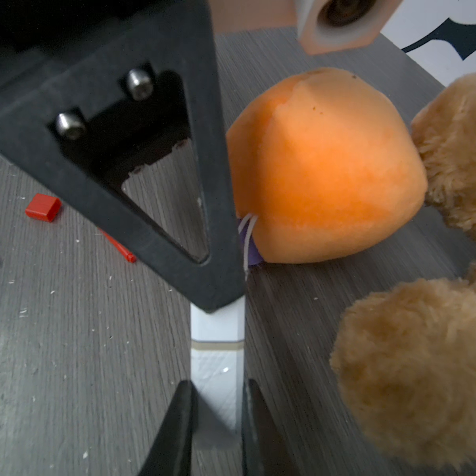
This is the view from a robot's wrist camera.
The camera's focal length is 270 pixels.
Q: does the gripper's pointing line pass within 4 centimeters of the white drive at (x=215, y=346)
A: Yes
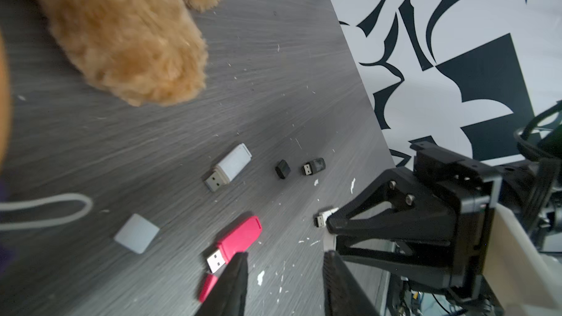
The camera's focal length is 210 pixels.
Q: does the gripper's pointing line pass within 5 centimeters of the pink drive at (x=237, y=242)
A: No
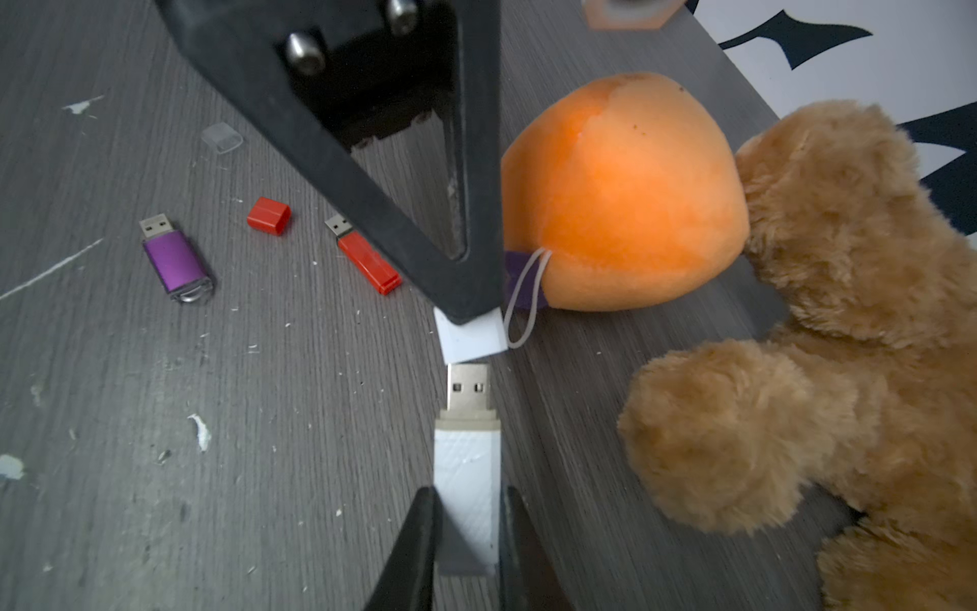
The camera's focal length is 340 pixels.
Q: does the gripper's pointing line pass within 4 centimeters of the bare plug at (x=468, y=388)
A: Yes
